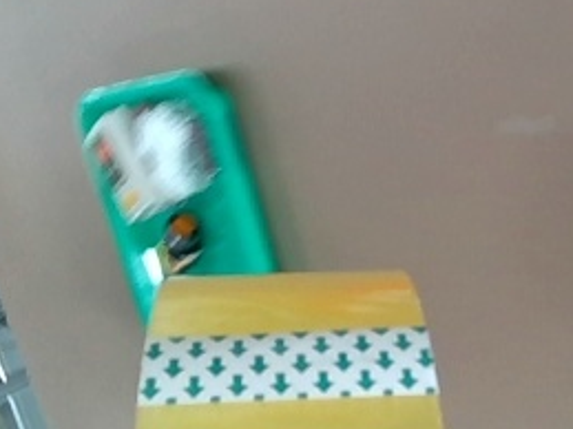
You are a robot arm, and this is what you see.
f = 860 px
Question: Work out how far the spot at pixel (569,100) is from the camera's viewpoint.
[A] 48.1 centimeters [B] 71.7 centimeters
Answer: [A]

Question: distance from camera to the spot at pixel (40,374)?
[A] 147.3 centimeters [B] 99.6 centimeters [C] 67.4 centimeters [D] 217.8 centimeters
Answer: [A]

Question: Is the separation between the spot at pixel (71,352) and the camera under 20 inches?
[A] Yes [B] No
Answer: [B]

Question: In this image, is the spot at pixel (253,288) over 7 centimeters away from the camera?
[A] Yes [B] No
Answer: [A]

